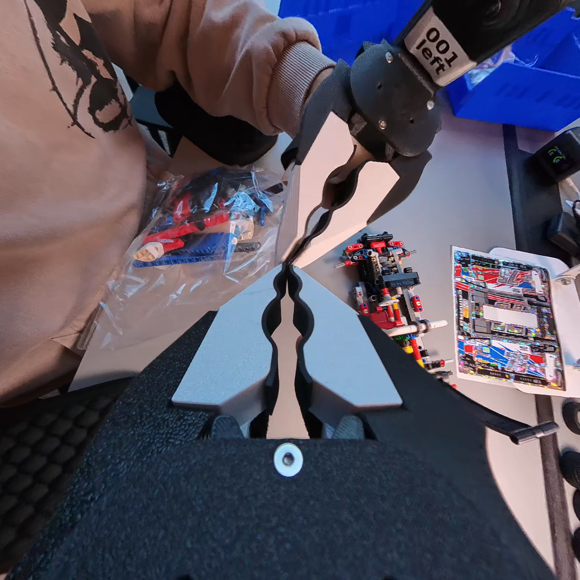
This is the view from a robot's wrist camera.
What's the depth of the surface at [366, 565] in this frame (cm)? Approximately 4 cm
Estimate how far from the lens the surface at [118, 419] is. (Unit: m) Approximately 0.06 m
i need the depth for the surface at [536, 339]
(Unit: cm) Approximately 36 cm
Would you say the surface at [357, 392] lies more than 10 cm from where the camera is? Nope
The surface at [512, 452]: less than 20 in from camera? Yep
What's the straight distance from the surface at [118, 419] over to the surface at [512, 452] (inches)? Approximately 18 in
